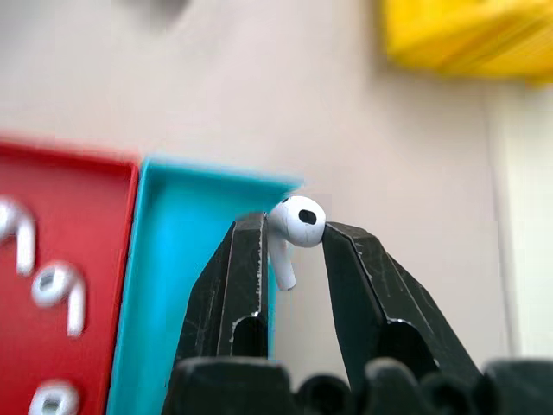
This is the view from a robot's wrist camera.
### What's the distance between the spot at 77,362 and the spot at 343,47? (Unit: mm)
In the real scene, the spot at 77,362 and the spot at 343,47 are separated by 231 millimeters, point to point.

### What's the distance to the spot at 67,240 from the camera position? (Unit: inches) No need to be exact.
Relative to the camera, the spot at 67,240 sits at a depth of 6 inches.

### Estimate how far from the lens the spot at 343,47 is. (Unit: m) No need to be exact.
The spot at 343,47 sits 0.22 meters from the camera.

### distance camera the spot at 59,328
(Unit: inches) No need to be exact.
The spot at 59,328 has a depth from the camera of 6 inches.

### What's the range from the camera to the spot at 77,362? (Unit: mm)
The camera sees the spot at 77,362 at a depth of 149 millimeters.

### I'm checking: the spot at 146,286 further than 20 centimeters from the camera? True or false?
False.

